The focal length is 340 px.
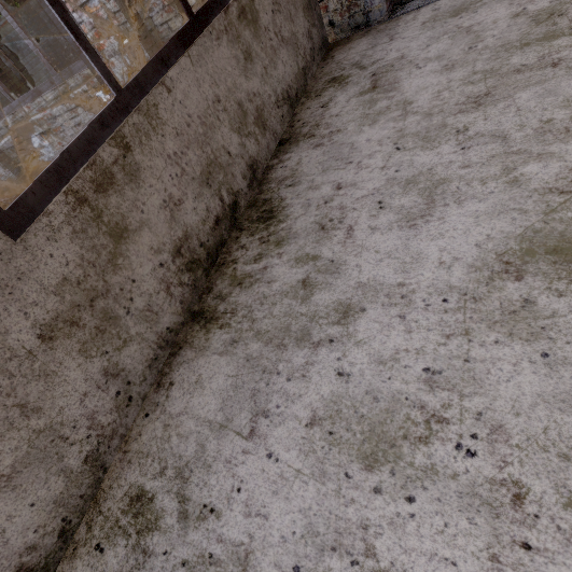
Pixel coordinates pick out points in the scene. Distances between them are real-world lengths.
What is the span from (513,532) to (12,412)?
4.89 feet

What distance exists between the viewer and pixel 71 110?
4908 mm

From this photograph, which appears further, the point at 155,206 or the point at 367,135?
the point at 367,135

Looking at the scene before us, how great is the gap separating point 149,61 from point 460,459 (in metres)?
1.97

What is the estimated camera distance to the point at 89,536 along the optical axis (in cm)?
122

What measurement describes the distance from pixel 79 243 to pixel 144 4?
349 cm

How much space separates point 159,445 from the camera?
4.43 ft

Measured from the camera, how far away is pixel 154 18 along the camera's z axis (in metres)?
3.60

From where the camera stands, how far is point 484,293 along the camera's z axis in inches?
48.6

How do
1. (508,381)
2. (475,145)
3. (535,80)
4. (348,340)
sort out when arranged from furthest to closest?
(535,80) → (475,145) → (348,340) → (508,381)

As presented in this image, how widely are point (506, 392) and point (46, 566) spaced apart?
5.52 ft

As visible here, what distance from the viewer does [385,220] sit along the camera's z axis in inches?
64.8

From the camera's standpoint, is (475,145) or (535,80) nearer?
(475,145)

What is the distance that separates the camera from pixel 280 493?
3.50 ft

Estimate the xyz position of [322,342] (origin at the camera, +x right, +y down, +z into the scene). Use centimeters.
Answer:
(14, 23, 136)

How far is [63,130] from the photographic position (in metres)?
5.29

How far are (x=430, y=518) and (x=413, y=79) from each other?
7.96 ft

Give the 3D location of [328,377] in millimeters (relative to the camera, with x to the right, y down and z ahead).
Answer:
(152, 340, 1258)

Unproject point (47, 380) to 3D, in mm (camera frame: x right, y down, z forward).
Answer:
(-861, 344, 1175)

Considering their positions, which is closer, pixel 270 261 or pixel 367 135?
pixel 270 261

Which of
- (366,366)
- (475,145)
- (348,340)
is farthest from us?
(475,145)

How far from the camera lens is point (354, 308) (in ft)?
4.60

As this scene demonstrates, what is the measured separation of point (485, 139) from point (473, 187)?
0.33 m
